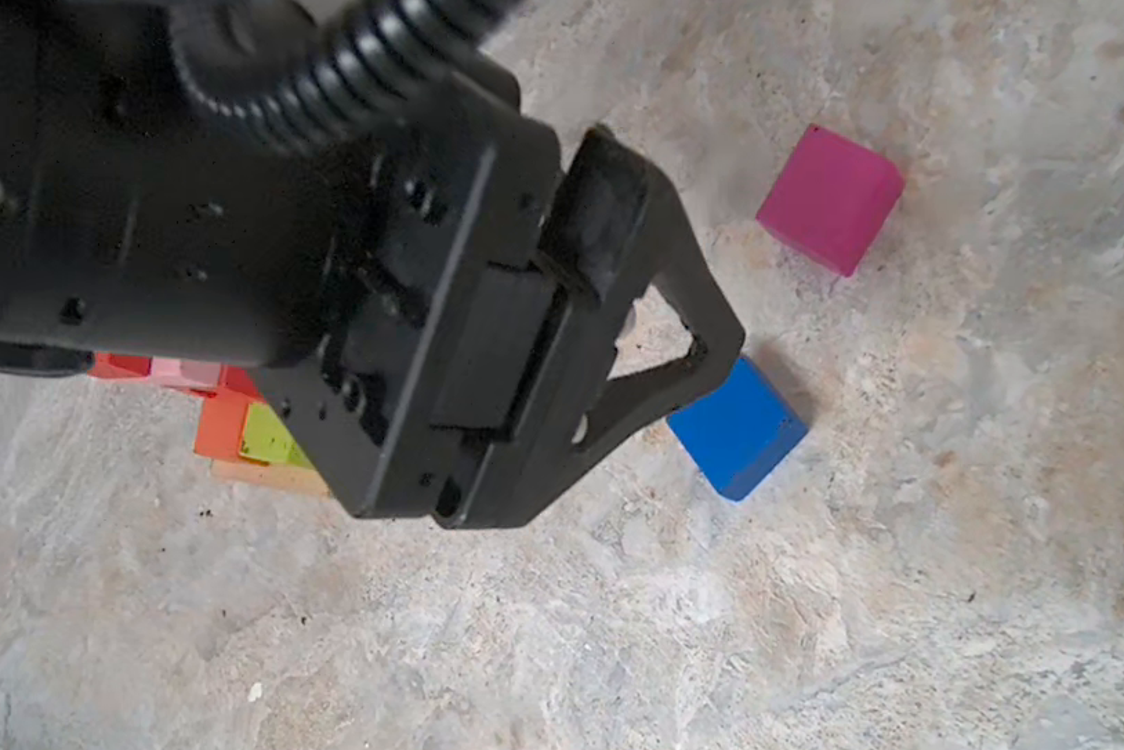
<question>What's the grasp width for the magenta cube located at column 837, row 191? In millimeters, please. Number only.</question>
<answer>33</answer>
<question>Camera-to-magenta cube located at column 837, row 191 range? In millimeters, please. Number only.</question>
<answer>262</answer>
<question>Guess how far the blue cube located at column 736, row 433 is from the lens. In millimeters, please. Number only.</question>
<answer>266</answer>
